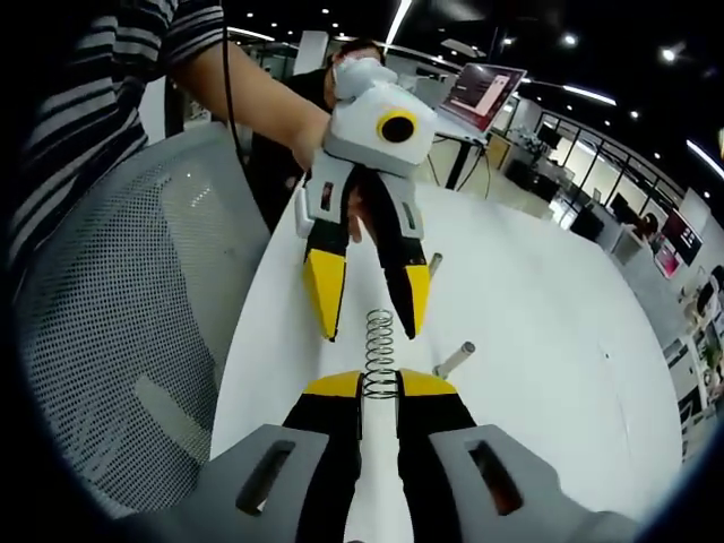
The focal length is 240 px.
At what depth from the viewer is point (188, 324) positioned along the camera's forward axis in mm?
170

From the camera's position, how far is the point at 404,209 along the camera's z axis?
0.561 feet

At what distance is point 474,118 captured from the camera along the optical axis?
0.520 m

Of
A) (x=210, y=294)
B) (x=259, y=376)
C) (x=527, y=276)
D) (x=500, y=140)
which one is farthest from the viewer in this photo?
(x=500, y=140)

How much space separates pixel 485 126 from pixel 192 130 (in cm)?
61.3

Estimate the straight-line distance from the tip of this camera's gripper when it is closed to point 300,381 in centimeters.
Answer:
9.3

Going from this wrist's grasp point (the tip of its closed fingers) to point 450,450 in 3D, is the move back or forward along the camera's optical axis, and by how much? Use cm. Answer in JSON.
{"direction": "back", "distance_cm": 7.9}

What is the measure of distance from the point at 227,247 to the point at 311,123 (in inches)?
6.36

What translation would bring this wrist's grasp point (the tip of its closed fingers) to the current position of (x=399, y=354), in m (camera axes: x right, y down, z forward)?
(0.025, 0.021, 0.097)

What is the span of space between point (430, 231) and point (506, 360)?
0.246 metres

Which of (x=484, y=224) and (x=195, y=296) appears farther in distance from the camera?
(x=484, y=224)

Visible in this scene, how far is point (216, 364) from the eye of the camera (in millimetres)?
194

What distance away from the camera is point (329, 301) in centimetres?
12.5

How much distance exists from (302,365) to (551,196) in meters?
4.972

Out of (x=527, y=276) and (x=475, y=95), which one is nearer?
(x=527, y=276)

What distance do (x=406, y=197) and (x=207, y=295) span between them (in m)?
0.209

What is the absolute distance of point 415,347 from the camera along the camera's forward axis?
0.760 feet

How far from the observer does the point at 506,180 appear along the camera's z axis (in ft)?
12.135

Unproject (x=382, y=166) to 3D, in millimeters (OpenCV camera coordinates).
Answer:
(9, -79, 172)

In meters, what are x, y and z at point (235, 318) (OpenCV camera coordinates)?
(-0.151, 0.055, 0.235)

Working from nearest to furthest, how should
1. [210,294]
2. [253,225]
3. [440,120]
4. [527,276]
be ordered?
[210,294] → [253,225] → [527,276] → [440,120]

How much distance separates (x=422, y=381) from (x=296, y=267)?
0.736 feet

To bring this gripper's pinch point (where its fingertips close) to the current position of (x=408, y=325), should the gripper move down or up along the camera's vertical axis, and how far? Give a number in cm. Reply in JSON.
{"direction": "up", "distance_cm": 2.7}

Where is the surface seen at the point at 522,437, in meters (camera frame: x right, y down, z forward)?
(0.157, 0.173, 0.165)

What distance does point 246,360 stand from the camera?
185 mm

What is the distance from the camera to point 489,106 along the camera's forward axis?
1.535ft

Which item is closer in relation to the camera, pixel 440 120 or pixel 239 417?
pixel 239 417
